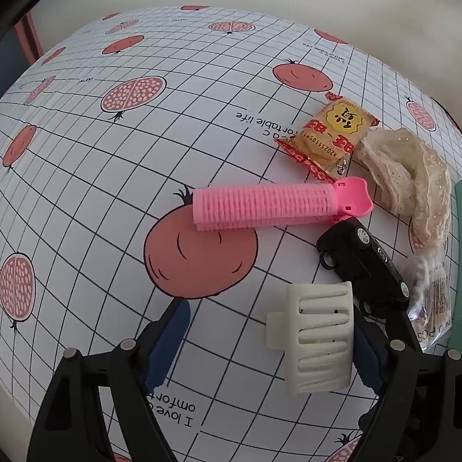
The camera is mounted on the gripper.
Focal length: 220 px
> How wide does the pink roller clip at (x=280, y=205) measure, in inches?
1.0 in
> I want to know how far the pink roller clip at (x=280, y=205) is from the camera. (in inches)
5.1 in
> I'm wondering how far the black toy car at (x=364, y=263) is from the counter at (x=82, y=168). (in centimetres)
22.0 cm
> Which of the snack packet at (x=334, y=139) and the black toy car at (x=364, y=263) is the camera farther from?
the snack packet
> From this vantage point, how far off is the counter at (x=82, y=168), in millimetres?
129 mm
